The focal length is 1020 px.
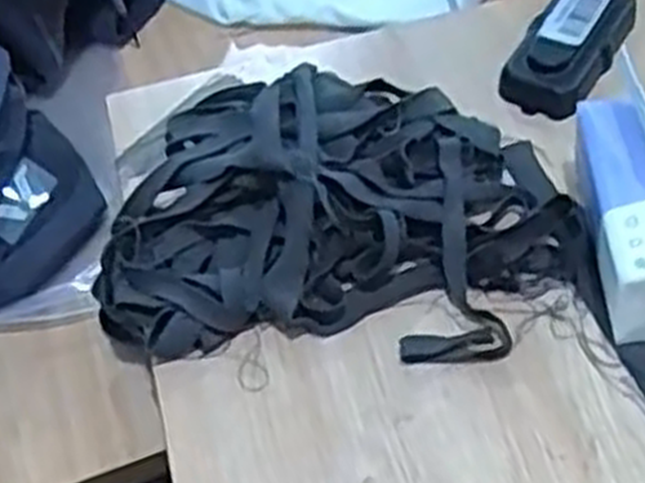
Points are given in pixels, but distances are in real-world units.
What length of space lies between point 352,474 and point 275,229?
0.134 meters

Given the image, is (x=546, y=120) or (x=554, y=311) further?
(x=546, y=120)

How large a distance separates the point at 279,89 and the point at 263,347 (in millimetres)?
144

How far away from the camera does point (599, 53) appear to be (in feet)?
2.007

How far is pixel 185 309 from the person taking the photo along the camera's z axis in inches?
20.32

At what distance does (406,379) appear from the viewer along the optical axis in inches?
19.59

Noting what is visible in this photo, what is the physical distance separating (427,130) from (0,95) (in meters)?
0.244

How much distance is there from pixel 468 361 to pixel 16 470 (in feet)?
0.800

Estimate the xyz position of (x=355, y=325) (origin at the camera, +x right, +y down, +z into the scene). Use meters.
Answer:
(0.017, 0.043, 0.523)

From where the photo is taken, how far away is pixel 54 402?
560 mm

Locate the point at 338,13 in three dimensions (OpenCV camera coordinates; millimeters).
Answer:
(12, -160, 738)

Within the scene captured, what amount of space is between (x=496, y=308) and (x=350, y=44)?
225 millimetres

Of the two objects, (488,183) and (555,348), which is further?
(488,183)

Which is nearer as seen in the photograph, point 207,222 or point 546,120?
point 207,222

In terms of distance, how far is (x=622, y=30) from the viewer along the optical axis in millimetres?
627

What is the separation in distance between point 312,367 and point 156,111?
8.70 inches

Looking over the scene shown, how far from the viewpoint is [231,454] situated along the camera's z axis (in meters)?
0.483

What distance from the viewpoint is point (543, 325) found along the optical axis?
0.507 meters

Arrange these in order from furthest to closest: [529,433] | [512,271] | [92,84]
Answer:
[92,84] → [512,271] → [529,433]

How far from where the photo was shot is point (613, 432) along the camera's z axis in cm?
46.8

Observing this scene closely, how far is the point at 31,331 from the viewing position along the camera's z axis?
592 mm

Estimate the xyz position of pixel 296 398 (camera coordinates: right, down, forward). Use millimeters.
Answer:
(-13, 78, 498)

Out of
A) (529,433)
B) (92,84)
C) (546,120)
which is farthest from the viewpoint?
(92,84)
